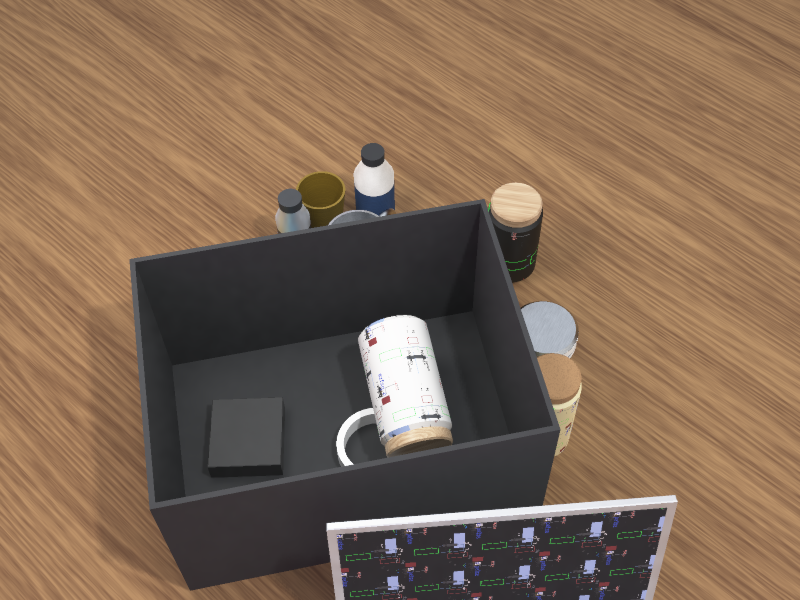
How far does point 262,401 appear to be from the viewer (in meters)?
1.29

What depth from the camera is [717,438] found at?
128.8cm

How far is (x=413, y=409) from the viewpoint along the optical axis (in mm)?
1189

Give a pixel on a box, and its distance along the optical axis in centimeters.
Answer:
(247,437), 126.1 centimeters

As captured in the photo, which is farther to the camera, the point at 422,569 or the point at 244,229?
the point at 244,229

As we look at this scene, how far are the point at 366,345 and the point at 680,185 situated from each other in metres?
0.56

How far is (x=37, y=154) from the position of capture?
156.2 cm

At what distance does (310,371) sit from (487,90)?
1.806ft

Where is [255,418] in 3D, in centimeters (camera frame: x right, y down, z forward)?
(-17.1, 14.0, 127.5)

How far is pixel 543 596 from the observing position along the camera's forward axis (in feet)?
3.66

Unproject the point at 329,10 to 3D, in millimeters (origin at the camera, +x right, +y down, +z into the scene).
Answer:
(-113, -466, 1732)

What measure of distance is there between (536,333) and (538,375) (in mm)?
253

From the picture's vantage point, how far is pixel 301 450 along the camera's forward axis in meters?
1.28

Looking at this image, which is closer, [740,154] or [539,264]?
[539,264]

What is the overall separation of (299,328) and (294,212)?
0.15 m

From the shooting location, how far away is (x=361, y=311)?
4.400 feet

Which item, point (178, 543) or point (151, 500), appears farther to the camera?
point (178, 543)

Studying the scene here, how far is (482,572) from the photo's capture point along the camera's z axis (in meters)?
1.08
